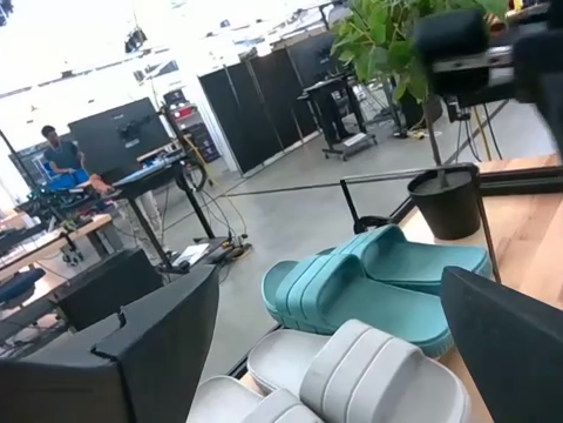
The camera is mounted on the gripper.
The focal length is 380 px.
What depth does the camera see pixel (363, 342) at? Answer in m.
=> 0.337m
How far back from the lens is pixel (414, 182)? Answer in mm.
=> 677mm
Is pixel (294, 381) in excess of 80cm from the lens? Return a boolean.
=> False
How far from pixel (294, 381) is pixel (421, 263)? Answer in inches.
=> 8.6in
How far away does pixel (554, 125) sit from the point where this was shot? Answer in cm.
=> 18.6cm
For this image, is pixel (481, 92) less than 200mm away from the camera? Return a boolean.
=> False
